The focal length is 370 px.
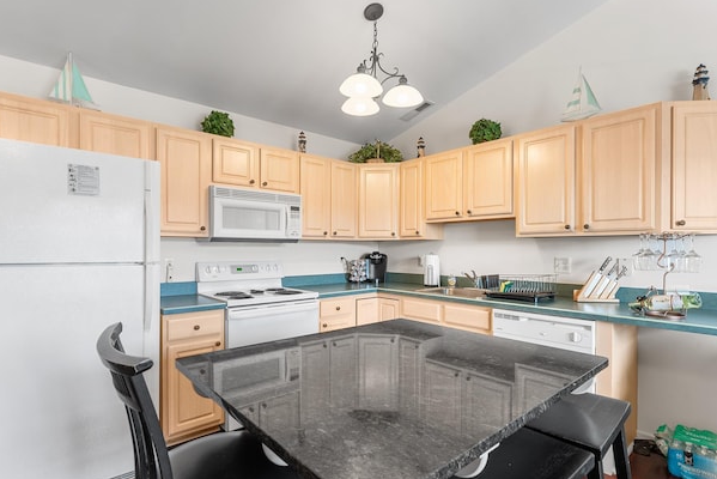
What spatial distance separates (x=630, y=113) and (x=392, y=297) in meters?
2.15

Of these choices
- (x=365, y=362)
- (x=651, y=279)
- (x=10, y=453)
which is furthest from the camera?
(x=651, y=279)

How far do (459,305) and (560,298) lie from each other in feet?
2.44

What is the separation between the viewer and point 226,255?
10.5ft

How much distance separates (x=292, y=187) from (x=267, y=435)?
2.68m

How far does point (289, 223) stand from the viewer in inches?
124

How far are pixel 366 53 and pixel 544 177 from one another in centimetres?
161

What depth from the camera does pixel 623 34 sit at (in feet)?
8.65

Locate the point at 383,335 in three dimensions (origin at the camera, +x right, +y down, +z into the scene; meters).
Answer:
(0.10, 0.40, 1.54)

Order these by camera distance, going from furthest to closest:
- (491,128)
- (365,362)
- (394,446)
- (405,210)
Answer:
(405,210), (491,128), (365,362), (394,446)

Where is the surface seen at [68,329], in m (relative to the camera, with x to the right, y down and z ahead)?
(-1.44, 0.45, 1.81)

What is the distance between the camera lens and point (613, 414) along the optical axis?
4.24 feet

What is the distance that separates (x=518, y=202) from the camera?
2841 mm

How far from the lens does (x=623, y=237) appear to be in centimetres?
261

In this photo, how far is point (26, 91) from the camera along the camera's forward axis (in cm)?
234

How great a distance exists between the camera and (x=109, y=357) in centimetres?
82

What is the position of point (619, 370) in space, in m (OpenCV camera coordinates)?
(1.54, 0.78, 2.22)

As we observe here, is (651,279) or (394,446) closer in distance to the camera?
(394,446)

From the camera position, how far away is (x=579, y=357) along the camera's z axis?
130cm

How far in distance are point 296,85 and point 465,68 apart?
144cm

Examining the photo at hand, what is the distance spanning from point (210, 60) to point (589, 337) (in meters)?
3.05

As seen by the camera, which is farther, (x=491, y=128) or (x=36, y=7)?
(x=491, y=128)

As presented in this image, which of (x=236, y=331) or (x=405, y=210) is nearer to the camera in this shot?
(x=236, y=331)
